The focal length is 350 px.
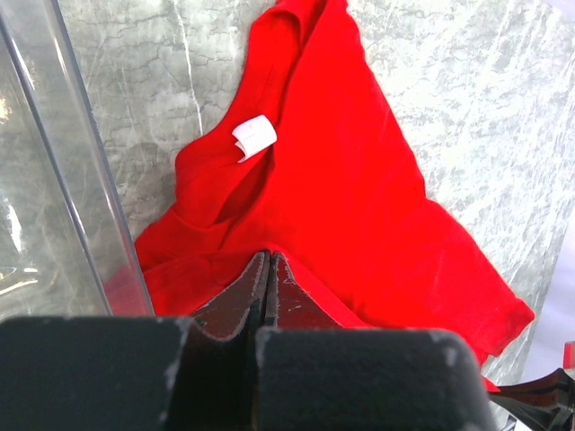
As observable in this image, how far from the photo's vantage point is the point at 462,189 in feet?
1.26

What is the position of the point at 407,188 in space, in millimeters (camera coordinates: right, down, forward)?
(109, -27, 316)

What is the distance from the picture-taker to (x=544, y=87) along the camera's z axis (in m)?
0.42

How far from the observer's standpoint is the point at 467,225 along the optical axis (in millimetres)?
412

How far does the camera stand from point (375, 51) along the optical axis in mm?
269

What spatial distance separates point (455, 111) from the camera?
0.34m

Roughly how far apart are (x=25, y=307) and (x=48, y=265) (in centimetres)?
2.6

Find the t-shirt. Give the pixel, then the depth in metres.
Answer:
(377, 197), 0.299 metres

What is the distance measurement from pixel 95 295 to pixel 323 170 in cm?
17.1

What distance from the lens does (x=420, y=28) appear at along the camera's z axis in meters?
0.29

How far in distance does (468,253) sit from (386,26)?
0.891 feet

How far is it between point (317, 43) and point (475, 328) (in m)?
0.44

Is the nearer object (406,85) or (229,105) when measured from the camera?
(229,105)

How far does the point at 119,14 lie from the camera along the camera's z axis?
176 mm

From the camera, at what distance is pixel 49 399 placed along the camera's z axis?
2.9 centimetres

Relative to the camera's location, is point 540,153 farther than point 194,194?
Yes

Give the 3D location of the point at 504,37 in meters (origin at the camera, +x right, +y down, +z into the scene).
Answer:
(0.221, -0.183, 0.352)

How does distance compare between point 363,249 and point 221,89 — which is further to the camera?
point 363,249
